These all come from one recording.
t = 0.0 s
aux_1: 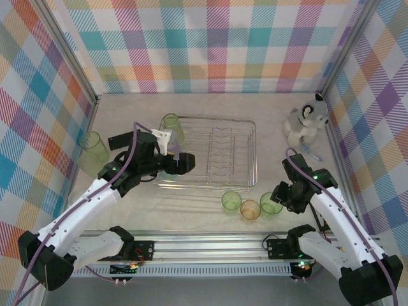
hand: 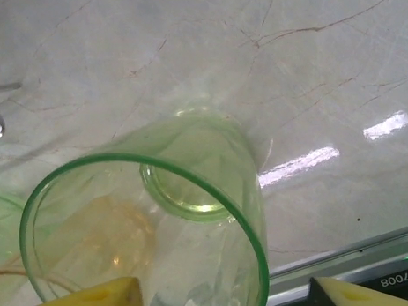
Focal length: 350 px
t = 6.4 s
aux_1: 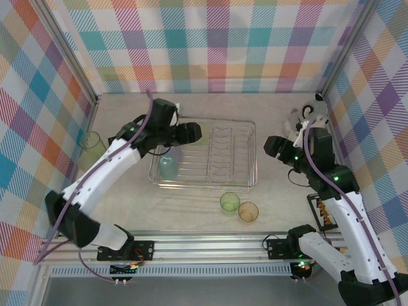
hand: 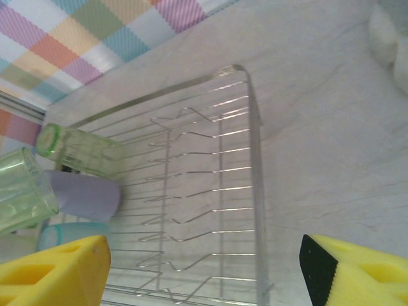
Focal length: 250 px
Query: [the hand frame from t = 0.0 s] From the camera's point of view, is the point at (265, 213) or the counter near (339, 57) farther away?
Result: the point at (265, 213)
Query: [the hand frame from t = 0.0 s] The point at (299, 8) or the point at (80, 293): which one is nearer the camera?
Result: the point at (80, 293)
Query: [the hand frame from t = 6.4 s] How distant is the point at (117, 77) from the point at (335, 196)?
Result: roughly 60.2 centimetres
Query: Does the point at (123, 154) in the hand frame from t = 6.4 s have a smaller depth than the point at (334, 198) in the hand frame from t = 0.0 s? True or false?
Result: false
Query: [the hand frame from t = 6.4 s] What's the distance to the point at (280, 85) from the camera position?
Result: roughly 41.1 centimetres
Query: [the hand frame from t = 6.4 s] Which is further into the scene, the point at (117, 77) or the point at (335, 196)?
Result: the point at (117, 77)
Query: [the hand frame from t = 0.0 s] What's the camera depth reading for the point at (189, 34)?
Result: roughly 16.9 centimetres
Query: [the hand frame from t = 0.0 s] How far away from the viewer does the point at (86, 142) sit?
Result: roughly 20.2 centimetres
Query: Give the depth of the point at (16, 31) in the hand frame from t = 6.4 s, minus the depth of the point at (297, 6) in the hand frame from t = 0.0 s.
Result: 44.3 centimetres
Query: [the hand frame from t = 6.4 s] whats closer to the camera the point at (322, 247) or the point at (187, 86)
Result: the point at (322, 247)
